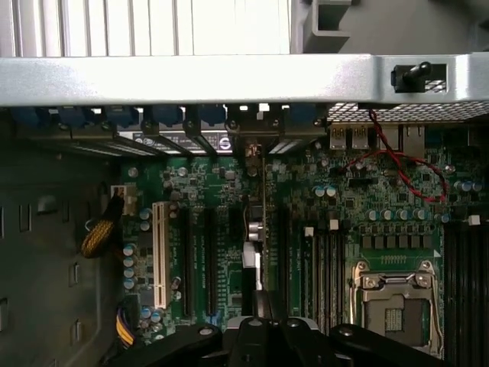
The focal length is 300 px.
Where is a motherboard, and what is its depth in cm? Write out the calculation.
Location: (354, 250)
Endpoints: (123, 251), (448, 243)
Span in pixels = √((448 − 123)² + (251 − 243)²) = 325 px
Actual span ≈ 27.6 cm
Distance from the camera = focal length × actual span ÷ span in pixels = 300 × 27.6 ÷ 325 = 25.5 cm
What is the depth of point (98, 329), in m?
0.225
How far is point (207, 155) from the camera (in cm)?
25.4
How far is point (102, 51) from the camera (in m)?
0.273
